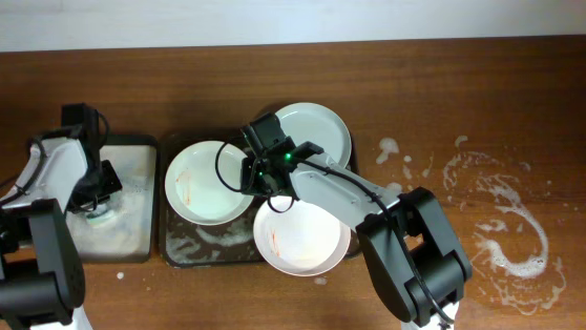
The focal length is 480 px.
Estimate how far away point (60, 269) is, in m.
0.50
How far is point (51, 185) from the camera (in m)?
0.56
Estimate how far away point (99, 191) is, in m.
0.84
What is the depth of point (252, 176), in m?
0.86
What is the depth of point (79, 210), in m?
0.85
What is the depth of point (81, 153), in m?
0.67
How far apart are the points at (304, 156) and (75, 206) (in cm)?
41.8
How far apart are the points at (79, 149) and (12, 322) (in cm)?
24.7
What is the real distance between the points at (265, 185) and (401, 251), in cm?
35.6
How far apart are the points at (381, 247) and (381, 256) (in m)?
0.01
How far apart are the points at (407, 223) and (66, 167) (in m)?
0.43
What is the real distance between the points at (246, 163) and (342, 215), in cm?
29.9
